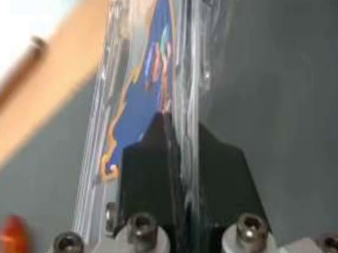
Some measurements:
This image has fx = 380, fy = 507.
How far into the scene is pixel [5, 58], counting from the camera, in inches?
27.0 in
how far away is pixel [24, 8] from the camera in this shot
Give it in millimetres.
664 mm
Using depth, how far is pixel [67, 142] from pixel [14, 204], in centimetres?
9.7 cm
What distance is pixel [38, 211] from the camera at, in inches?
15.8 in
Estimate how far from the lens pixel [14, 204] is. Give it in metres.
0.457 m
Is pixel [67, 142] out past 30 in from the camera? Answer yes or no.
no
